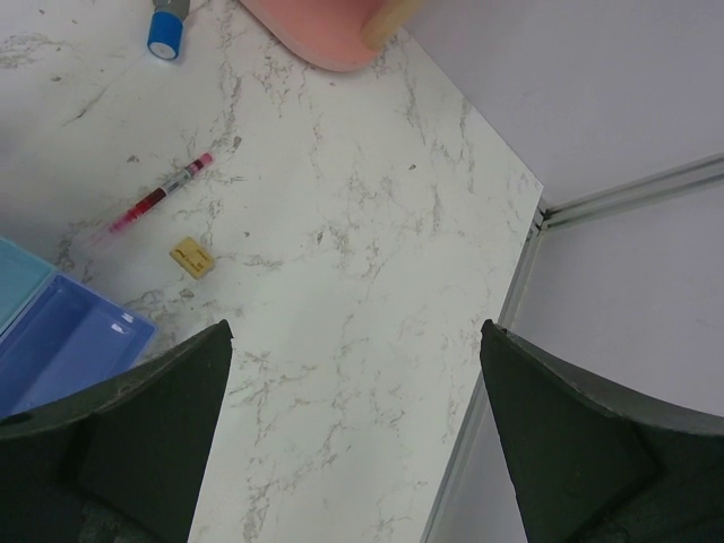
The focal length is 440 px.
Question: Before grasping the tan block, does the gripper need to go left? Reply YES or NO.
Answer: YES.

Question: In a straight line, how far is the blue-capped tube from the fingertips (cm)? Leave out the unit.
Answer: 39.1

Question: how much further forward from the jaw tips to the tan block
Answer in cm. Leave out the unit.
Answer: 18.3

